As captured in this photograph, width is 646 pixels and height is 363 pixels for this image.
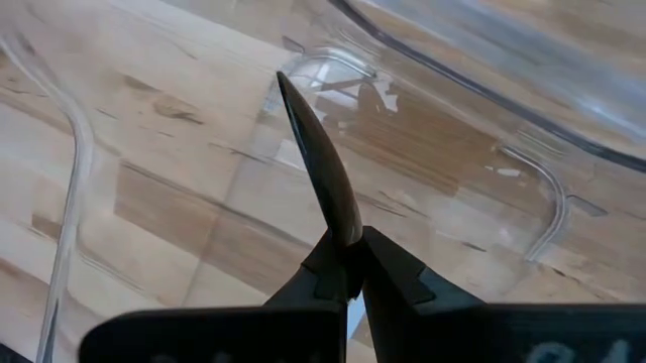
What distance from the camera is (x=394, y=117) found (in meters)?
0.145

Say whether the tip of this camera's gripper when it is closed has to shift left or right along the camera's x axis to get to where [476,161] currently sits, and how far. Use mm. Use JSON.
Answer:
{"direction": "right", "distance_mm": 53}

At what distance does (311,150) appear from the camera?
0.305ft

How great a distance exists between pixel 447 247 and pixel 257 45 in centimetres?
13.1

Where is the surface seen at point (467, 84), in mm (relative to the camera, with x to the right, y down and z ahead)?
(57, -40, 133)

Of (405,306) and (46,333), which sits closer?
(405,306)

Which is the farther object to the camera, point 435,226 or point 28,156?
point 28,156

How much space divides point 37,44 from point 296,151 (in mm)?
167

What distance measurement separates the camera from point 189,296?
8.22 inches

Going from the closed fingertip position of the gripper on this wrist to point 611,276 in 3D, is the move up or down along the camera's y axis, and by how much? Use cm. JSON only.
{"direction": "down", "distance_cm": 2.3}

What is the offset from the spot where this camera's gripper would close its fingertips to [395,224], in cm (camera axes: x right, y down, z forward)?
(2.1, 0.3, 4.9)

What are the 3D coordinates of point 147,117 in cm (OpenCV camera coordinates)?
(-10.1, -3.5, 18.0)

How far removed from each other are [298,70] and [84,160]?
0.501 feet

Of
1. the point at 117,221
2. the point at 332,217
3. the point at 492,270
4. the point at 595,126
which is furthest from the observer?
the point at 117,221

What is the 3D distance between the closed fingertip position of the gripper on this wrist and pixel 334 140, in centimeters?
6.0

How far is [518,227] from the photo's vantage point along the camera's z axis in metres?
0.144

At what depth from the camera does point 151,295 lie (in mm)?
218

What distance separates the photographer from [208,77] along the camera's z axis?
0.536ft

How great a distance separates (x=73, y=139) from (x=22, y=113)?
4.1 centimetres

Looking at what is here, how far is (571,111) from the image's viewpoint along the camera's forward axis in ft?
0.414

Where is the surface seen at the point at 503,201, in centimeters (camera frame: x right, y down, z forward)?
(7.6, 0.9, 14.2)

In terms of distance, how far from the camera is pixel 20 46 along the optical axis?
0.624 ft

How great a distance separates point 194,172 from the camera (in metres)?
0.182

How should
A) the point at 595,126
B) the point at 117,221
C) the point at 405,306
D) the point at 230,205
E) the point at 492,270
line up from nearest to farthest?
the point at 405,306
the point at 595,126
the point at 492,270
the point at 230,205
the point at 117,221

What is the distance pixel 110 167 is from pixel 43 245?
10.0 centimetres

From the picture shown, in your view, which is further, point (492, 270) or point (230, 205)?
point (230, 205)

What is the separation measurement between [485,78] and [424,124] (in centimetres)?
3.0
